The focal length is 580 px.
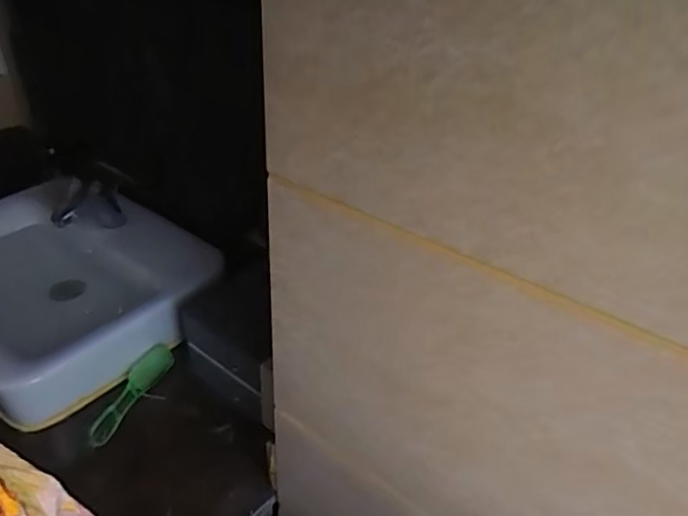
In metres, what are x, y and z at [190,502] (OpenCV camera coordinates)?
(-0.205, 0.326, 0.764)

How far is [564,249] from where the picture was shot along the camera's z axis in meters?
0.368

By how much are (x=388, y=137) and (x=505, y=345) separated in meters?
0.169

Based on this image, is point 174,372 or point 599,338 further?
point 174,372

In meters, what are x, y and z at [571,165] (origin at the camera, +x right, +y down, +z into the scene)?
(0.130, -0.053, 0.345)

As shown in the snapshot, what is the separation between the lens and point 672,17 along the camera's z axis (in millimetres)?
277

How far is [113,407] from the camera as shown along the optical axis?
0.887 meters

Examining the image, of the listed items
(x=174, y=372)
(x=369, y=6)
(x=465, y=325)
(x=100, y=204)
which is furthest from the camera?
(x=100, y=204)

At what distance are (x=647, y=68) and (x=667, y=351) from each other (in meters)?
0.165

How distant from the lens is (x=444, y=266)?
42.6 centimetres

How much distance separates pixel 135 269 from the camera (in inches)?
41.90

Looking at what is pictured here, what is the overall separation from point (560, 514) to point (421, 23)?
0.377m

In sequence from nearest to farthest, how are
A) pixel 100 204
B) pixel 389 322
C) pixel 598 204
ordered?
1. pixel 598 204
2. pixel 389 322
3. pixel 100 204

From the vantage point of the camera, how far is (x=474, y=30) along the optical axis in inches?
13.76

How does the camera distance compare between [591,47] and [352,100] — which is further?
[352,100]

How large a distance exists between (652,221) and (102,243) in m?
0.999

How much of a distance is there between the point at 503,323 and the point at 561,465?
119 millimetres

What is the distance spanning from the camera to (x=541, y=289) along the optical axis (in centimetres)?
38.6

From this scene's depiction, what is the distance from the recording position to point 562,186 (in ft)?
1.158

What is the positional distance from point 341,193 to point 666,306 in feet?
0.776

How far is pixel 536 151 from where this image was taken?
1.151 ft

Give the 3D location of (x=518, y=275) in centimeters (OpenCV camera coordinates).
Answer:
(11.5, 1.2, 39.3)

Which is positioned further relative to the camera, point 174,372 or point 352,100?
point 174,372
